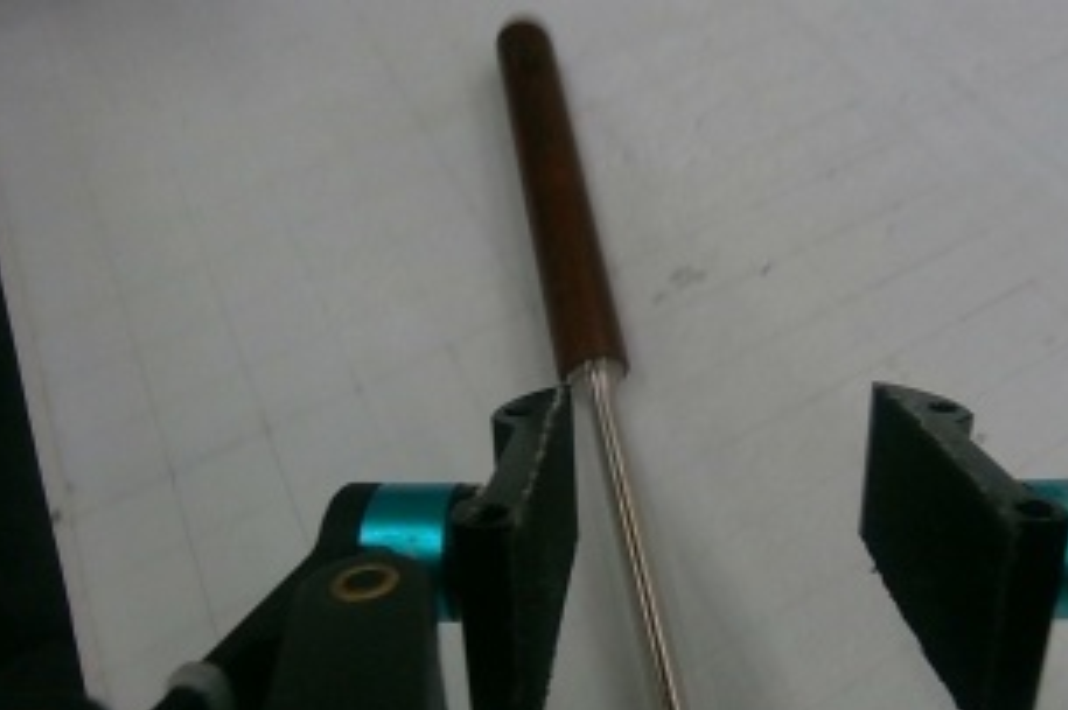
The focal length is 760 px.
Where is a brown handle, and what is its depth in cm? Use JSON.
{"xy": [558, 211], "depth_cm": 19.1}
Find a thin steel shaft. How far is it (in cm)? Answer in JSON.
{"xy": [600, 372], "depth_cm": 17.7}
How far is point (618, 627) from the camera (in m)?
0.158
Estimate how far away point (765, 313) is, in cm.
19.2
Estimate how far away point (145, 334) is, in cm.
19.3
